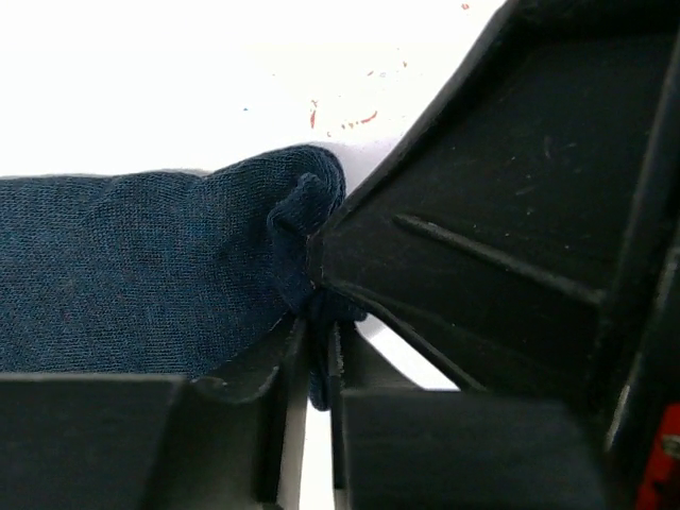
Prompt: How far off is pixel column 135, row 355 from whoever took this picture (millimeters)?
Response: ~131 millimeters

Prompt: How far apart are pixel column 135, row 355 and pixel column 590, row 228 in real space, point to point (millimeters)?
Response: ~129 millimeters

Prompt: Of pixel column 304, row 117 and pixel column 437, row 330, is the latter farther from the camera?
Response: no

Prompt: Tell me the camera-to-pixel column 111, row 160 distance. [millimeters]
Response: ~122 millimeters

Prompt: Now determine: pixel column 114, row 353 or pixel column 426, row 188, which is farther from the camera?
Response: pixel column 114, row 353

